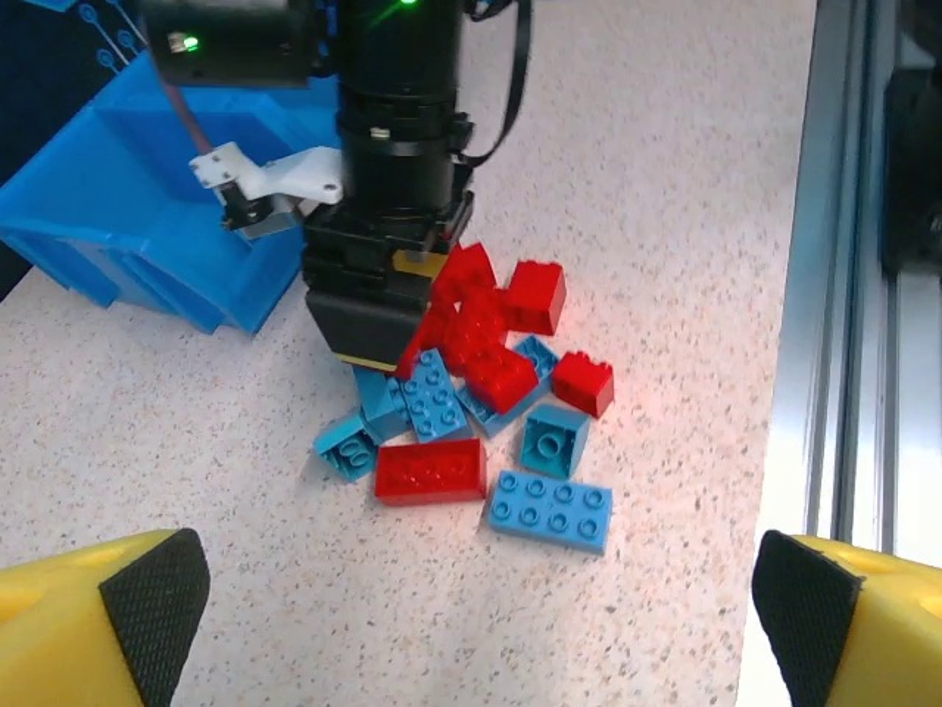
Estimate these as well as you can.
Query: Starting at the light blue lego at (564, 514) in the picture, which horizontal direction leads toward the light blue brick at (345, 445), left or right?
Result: left
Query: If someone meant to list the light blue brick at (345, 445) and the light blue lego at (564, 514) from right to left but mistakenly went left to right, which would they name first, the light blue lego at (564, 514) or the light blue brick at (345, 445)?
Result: the light blue brick
